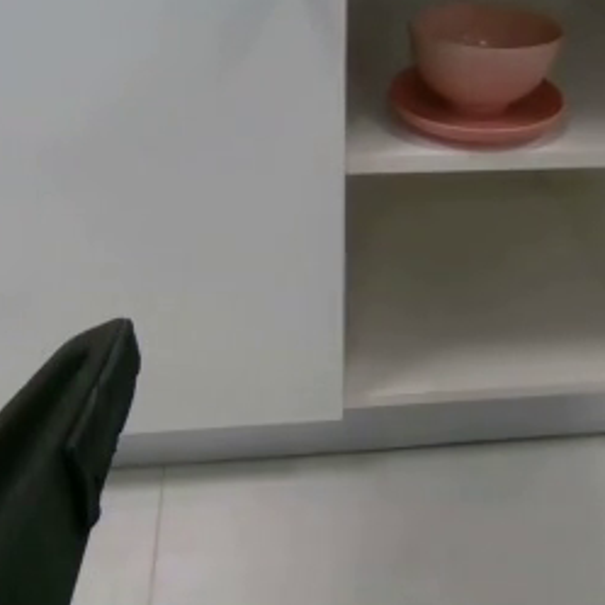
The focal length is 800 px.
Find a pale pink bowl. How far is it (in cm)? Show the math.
Location: (470, 74)
Edges: (414, 59), (555, 59)
Size in the image = 555 - 414 = 141 px
Real size ~ 12.8 cm
Depth = focal length * real size / size in the image = 800 * 12.8 / 141 = 72.6 cm
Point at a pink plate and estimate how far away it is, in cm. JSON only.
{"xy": [496, 132], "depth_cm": 71.7}
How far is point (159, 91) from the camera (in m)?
0.617
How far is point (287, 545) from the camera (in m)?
0.867
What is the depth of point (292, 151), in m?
0.665
